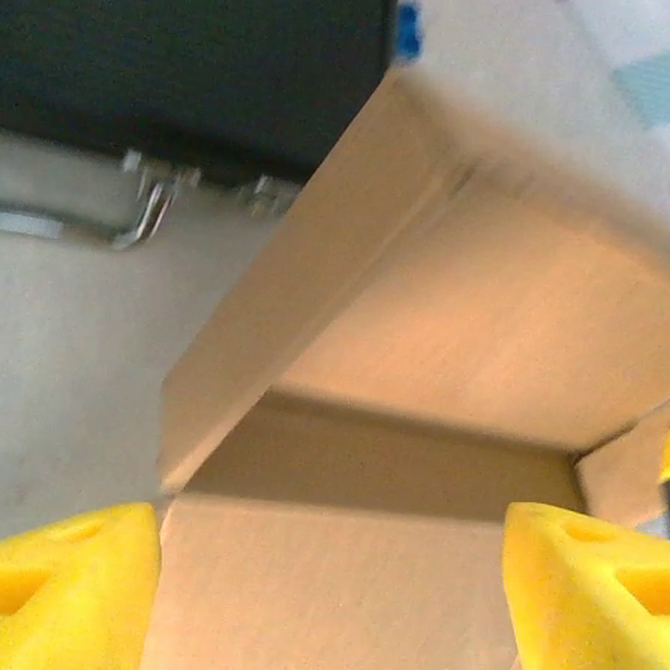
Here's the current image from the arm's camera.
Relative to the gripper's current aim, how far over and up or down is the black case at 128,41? 7.3 centimeters to the left, then 6.8 centimeters up
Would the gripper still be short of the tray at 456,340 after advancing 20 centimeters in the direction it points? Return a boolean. false
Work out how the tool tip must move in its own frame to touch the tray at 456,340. 5.6 centimeters to the right, then 5.3 centimeters down, then 15.9 centimeters forward
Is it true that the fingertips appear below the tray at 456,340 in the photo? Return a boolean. true
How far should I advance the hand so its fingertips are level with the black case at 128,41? 16.7 centimeters
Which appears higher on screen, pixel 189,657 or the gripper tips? the gripper tips
